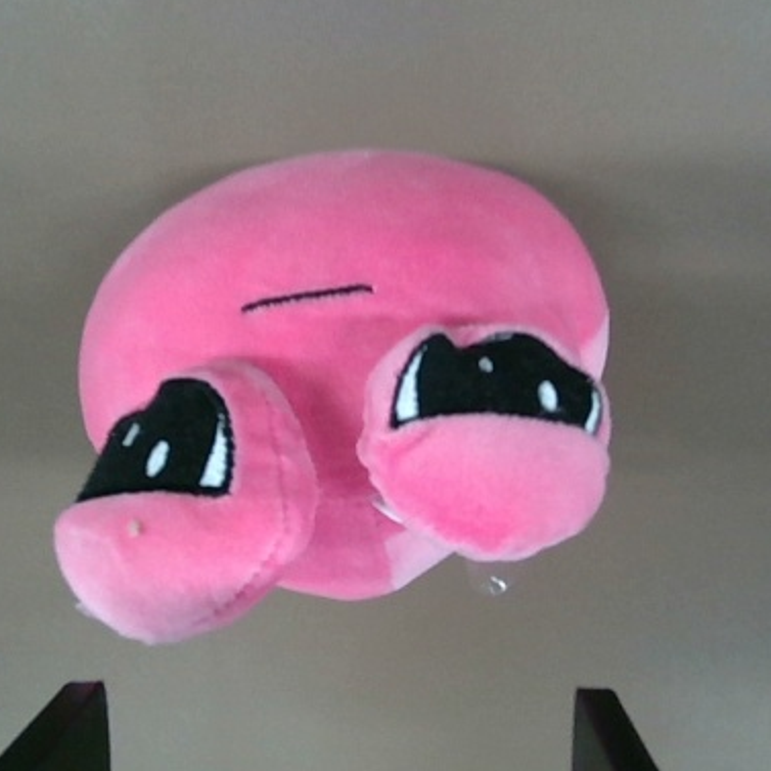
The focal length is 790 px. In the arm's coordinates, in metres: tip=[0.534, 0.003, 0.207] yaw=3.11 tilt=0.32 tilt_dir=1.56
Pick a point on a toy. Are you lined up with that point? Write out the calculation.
Toy: at (344, 352)
Where the gripper would land: (357, 548)
Error right in the picture ≈ -0.003 m
Error up in the picture ≈ 0.054 m
Picture right, in the arm's axes = (cos(yaw), sin(yaw)) = (cos(3.11), sin(3.11)) = (-1.000, 0.032)
Picture up, in the arm's axes = (-sin(yaw), cos(yaw)) = (-0.032, -1.000)
Move = error right * picture right + error up * picture up = -0.003 * (-1.000, 0.032) + 0.054 * (-0.032, -1.000) = (0.001, -0.054) m
Goal = tip + move = (0.534, 0.003) + (0.001, -0.054) = (0.535, -0.051) m
Length of the move = sqrt(0.001^2 + (-0.054)^2) = 0.054 m
Lined up (within 0.02 m)? 0.054 >= 0.02, so no
